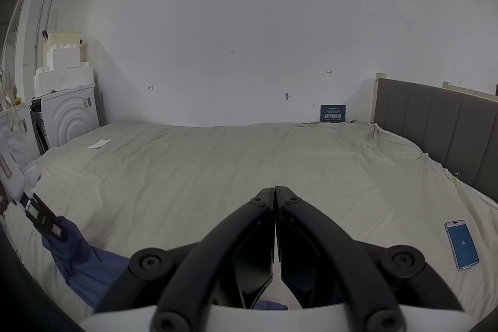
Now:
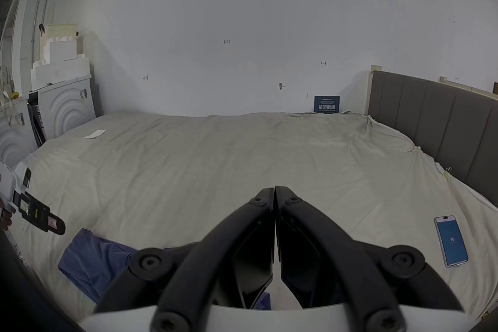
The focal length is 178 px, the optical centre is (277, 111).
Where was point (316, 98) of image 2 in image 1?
[322, 107]
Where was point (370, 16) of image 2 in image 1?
[374, 24]
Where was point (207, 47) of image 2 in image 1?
[213, 57]
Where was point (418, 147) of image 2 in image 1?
[426, 153]
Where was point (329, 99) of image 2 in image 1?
[335, 108]
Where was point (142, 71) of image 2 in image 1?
[147, 81]
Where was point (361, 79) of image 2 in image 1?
[366, 87]
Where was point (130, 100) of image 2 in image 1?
[134, 109]
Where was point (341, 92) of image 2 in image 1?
[347, 100]
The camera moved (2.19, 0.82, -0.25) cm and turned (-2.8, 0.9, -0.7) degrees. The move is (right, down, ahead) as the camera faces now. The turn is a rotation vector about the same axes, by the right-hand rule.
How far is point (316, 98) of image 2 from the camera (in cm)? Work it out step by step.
Same point in image 1: (322, 107)
Lens distortion: small
Without the rotation = (322, 107) rotated by (2.8, -0.9, 0.7) degrees = (319, 99)
Parallax in x = 319 - 316 = 3 px, too small to triangulate
Depth by eye ~ 113.8 cm
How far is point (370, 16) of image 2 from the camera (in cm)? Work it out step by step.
Same point in image 1: (374, 24)
Lens distortion: too large to triangulate
Depth by eye ~ 98.7 cm
